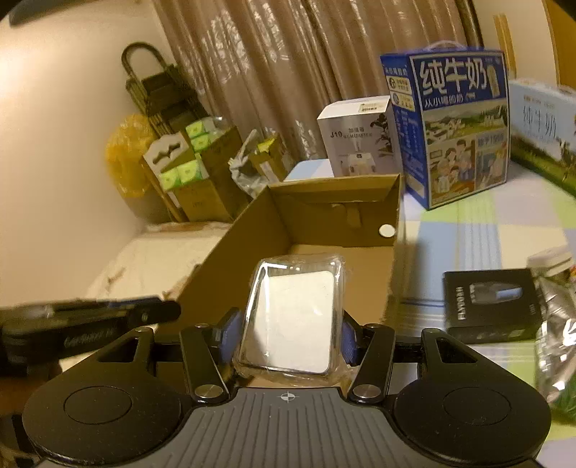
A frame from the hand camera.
- 3D distance between the surface at [129, 69] and the surface at [59, 226]: 43.8 in.
- deeper object, the surface at [198, 29] vs the surface at [260, 198]: The surface at [198, 29].
- depth of the surface at [446, 247]: 14.6 in.
- d(the surface at [260, 198], the surface at [198, 29]): 68.1 in.
- the surface at [59, 226] observed depth: 43.1 in.
- range to the surface at [129, 69]: 49.7 in.
